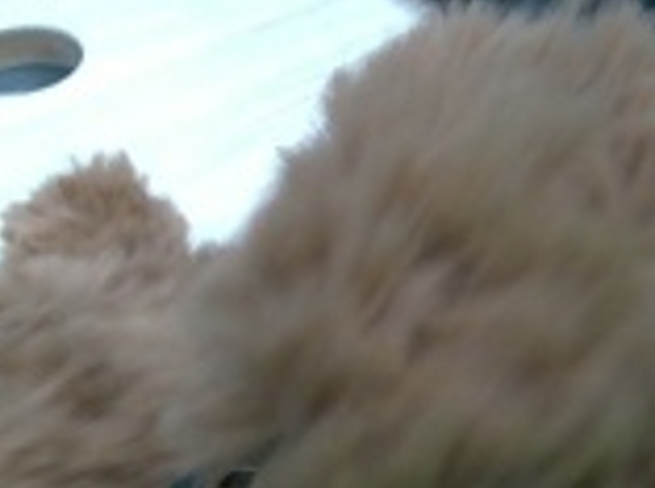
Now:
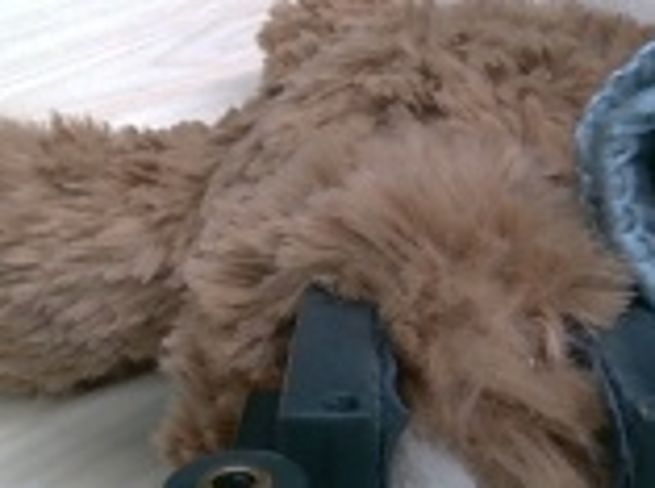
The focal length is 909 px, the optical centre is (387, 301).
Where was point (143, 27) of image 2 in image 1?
out of view
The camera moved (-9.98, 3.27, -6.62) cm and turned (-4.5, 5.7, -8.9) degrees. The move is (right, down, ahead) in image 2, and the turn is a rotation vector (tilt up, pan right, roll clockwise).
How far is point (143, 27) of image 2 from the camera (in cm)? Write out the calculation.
Match in image 1: out of view, so can't triangulate
Depth ≈ 33.3 cm
